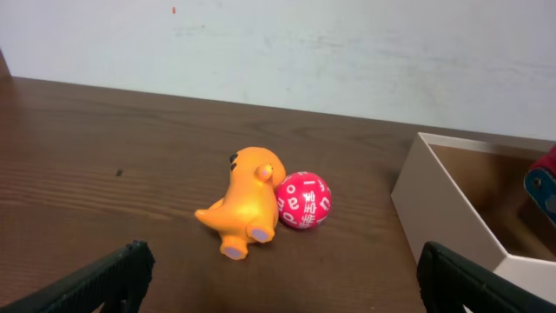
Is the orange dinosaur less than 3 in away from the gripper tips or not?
no
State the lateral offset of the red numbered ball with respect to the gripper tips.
right: 1.0 in
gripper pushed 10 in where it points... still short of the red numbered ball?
no
